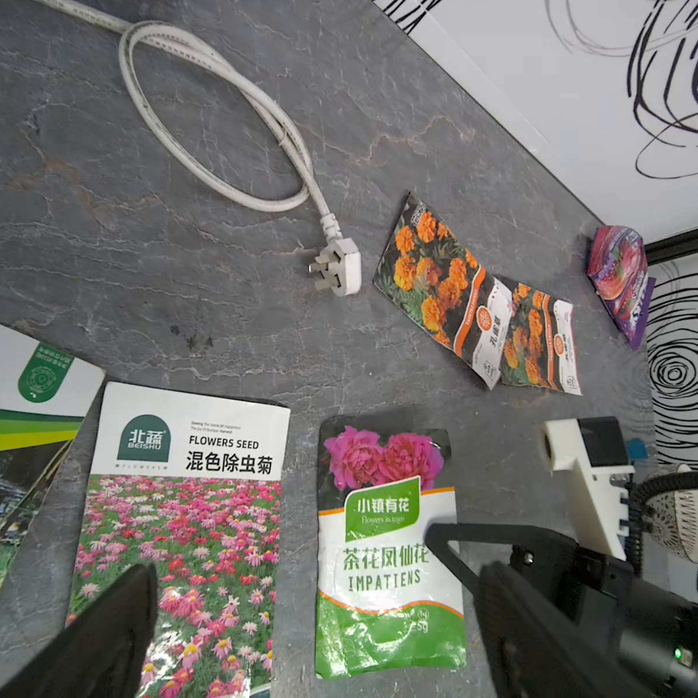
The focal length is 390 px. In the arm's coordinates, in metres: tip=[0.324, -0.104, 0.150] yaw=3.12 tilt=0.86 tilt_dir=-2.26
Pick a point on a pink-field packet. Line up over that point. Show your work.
Pink-field packet: pixel (184, 492)
Where the gripper would land: (161, 494)
Error right in the image: about 0.012 m
Error up in the image: about -0.001 m
Image right, in the arm's axes = (cos(yaw), sin(yaw)) = (cos(3.12), sin(3.12)) = (-1.000, 0.022)
Image up, in the arm's axes = (-sin(yaw), cos(yaw)) = (-0.022, -1.000)
Move = error right * image right + error up * image up = 0.012 * (-1.000, 0.022) + (-0.001) * (-0.022, -1.000) = (-0.012, 0.001) m
Target = tip + move = (0.324, -0.104) + (-0.012, 0.001) = (0.312, -0.103) m
Distance to move = sqrt((-0.012)^2 + 0.001^2) = 0.012 m
Lined up to begin with (within 0.02 m)? 0.012 < 0.02, so yes
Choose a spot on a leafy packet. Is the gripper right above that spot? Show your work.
Leafy packet: pixel (390, 594)
Where the gripper would land: (161, 494)
Error right in the image: about 0.148 m
Error up in the image: about -0.072 m
Image right, in the arm's axes = (cos(yaw), sin(yaw)) = (cos(3.12), sin(3.12)) = (-1.000, 0.022)
Image up, in the arm's axes = (-sin(yaw), cos(yaw)) = (-0.022, -1.000)
Move = error right * image right + error up * image up = 0.148 * (-1.000, 0.022) + (-0.072) * (-0.022, -1.000) = (-0.146, 0.075) m
Target = tip + move = (0.324, -0.104) + (-0.146, 0.075) = (0.178, -0.029) m
Distance to move = sqrt((-0.146)^2 + 0.075^2) = 0.164 m
Lined up (within 0.02 m)? 0.164 >= 0.02, so no
